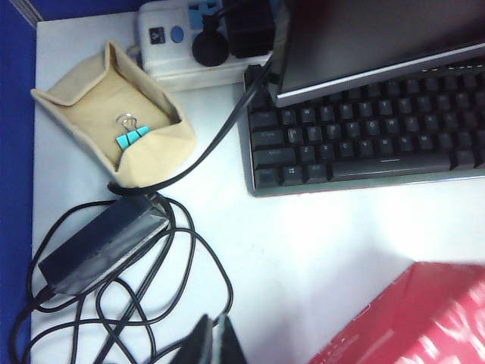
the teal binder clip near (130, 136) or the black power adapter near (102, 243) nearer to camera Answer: black power adapter
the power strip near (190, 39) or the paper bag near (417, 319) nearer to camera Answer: paper bag
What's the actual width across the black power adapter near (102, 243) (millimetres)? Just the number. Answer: 44
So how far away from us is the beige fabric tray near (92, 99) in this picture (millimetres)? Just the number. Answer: 367
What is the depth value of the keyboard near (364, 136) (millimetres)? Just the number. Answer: 338
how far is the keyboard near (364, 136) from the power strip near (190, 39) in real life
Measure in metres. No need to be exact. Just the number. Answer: 0.21
